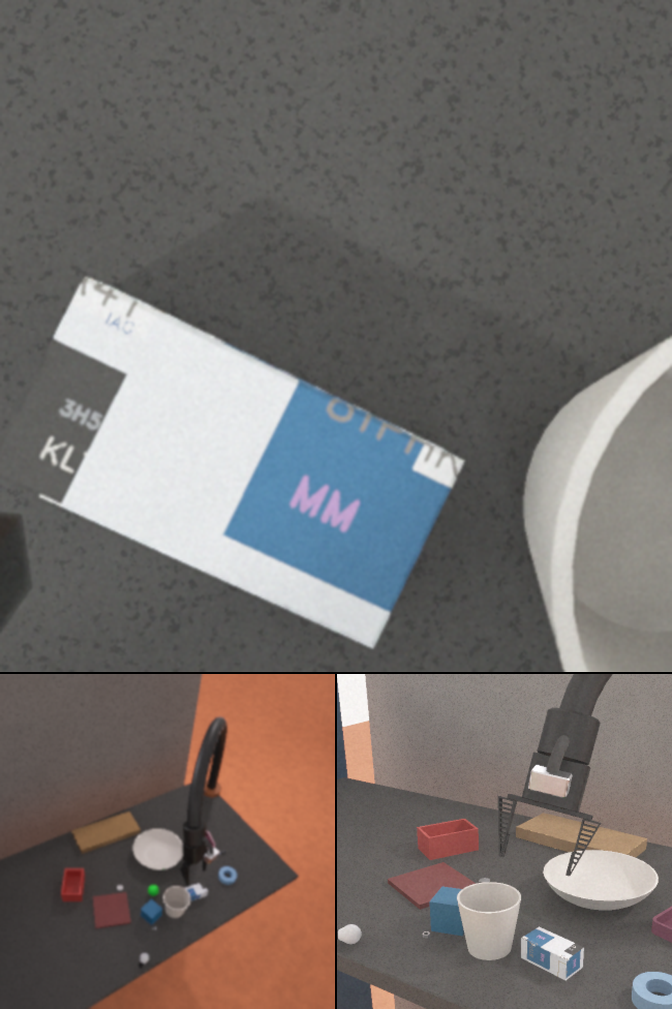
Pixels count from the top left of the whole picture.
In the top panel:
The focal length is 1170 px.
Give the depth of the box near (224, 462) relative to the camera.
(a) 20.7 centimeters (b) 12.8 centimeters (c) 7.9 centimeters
a
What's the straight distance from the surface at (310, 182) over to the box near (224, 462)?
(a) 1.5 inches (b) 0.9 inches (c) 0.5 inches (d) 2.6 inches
d
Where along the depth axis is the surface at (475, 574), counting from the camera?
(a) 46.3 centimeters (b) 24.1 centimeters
b
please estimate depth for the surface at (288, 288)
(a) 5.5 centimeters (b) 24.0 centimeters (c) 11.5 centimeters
b
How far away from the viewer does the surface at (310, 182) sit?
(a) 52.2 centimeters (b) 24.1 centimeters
b
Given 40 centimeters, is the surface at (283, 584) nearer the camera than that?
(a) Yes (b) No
a
